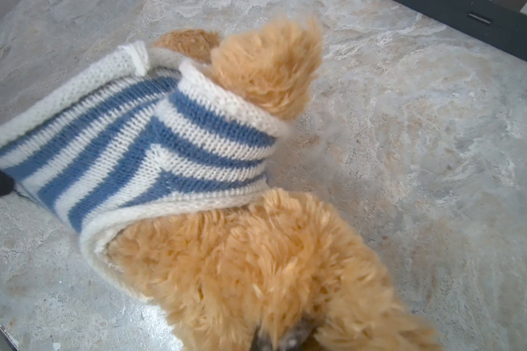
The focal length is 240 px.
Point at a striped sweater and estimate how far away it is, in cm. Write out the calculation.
Location: (140, 143)
Edge pixels: (66, 224), (199, 68)
Apparent size = √((199 − 66)² + (224 − 68)²) = 205 px
Real size ≈ 9.3 cm
Depth = focal length × real size ÷ apparent size = 240 × 9.3 ÷ 205 = 10.9 cm
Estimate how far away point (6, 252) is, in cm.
26.2
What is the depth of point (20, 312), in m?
0.24
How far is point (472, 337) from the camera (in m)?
0.19
